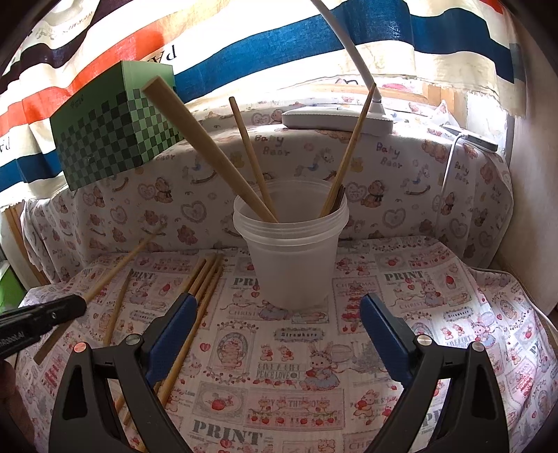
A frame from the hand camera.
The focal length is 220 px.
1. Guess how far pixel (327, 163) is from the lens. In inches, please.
It's about 8.8 inches away.
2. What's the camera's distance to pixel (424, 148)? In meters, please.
Pixel (424, 148) sits about 0.200 meters away.
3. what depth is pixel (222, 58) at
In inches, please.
Roughly 9.4 inches from the viewpoint.
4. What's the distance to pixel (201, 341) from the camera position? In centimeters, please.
The depth is 17.6 centimeters.
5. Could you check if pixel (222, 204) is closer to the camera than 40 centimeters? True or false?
true
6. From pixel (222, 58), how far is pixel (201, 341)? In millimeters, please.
It's about 379 millimeters.
